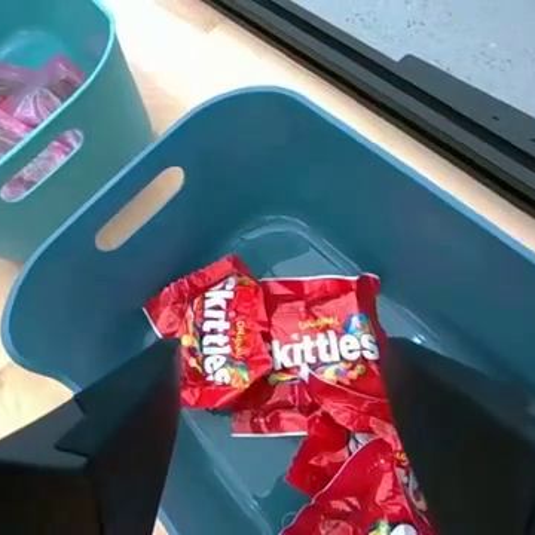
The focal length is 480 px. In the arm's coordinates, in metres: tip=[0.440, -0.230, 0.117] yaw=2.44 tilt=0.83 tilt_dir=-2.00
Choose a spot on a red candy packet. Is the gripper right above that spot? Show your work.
Red candy packet: pixel (205, 311)
Spot straight below the gripper: (331, 408)
Gap right in the picture ≈ -0.052 m
Gap up in the picture ≈ 0.045 m
Picture right, in the arm's axes = (cos(yaw), sin(yaw)) = (cos(2.44), sin(2.44)) = (-0.764, 0.645)
Picture up, in the arm's axes = (-sin(yaw), cos(yaw)) = (-0.645, -0.764)
Move = gap right * picture right + gap up * picture up = -0.052 * (-0.764, 0.645) + 0.045 * (-0.645, -0.764) = (0.011, -0.068) m
Goal = tip + move = (0.440, -0.230) + (0.011, -0.068) = (0.451, -0.298) m
Length of the move = sqrt(0.011^2 + (-0.068)^2) = 0.069 m
Lined up (within 0.02 m)? 0.069 >= 0.02, so no
